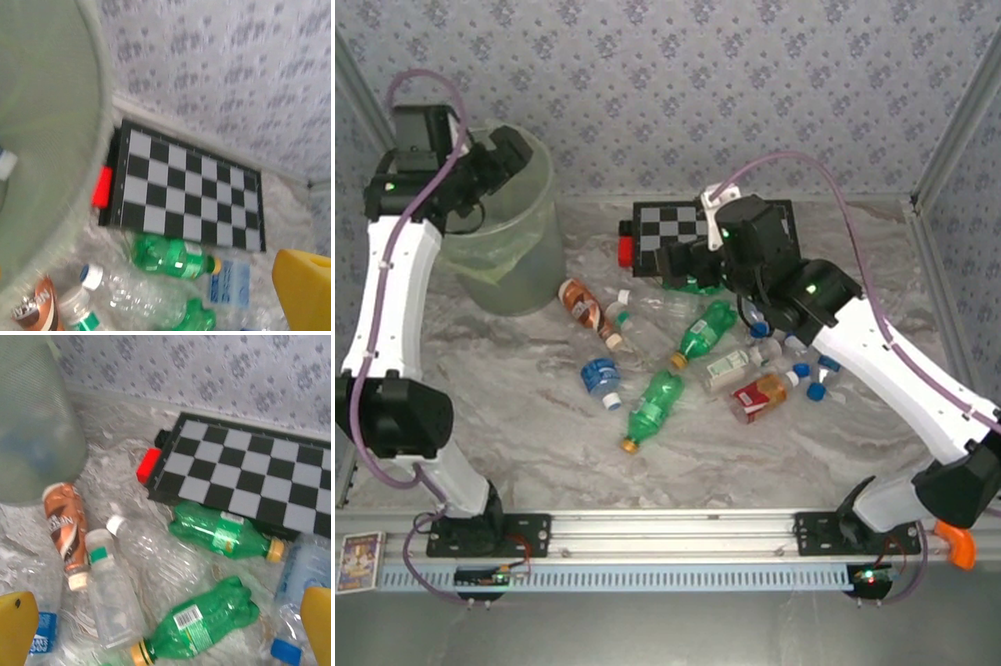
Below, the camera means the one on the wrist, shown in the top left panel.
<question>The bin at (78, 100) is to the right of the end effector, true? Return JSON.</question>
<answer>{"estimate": false}</answer>
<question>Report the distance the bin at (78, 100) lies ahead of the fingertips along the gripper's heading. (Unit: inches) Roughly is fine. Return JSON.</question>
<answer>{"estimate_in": 4}</answer>
